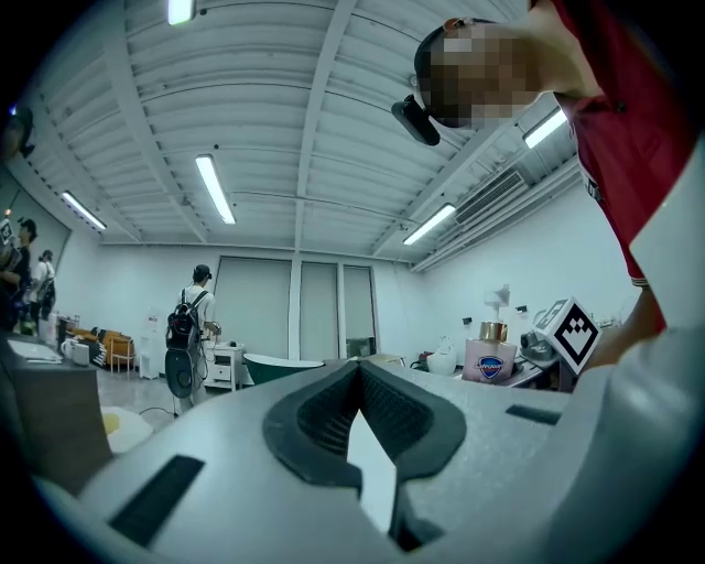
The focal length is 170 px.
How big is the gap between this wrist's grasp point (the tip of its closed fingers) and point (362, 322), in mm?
3760

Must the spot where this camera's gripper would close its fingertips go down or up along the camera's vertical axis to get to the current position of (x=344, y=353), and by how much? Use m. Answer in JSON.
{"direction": "down", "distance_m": 1.443}

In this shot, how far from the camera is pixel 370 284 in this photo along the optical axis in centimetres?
410.7

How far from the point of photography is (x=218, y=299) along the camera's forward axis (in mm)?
2931

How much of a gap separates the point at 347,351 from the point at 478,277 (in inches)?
126.10

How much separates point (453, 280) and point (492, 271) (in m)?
1.012

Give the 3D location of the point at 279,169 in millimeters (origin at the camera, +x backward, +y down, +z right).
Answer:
(-1820, -1465, -971)

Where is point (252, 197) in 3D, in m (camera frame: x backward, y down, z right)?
(-2.218, -1.315, -1.586)

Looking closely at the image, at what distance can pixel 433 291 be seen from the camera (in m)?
4.218

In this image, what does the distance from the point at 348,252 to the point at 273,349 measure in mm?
2660

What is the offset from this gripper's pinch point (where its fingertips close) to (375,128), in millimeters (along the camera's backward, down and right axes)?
(-1303, -1708, 221)

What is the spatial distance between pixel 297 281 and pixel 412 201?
2.736m

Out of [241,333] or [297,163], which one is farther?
[241,333]

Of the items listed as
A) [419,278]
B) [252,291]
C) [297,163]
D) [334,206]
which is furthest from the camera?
[419,278]

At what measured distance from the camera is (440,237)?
141.32 inches

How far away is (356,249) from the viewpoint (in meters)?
3.931

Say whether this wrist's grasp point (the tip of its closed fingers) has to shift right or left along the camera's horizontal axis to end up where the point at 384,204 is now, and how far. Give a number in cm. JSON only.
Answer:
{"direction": "right", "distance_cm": 51.2}

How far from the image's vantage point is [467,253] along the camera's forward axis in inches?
128.52

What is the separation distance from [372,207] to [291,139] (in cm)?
162.1

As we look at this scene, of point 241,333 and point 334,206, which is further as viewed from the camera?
point 241,333

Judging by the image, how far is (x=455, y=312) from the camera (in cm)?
349.3

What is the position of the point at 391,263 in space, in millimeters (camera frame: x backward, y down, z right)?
(-4433, -475, 1025)

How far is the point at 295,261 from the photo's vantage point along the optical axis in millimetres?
3610

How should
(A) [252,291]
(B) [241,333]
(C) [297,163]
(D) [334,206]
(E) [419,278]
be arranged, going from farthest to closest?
(E) [419,278], (A) [252,291], (B) [241,333], (D) [334,206], (C) [297,163]

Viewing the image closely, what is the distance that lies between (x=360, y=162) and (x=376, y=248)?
2123mm

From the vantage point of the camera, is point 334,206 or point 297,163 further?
point 334,206

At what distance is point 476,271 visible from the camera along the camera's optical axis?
3047mm
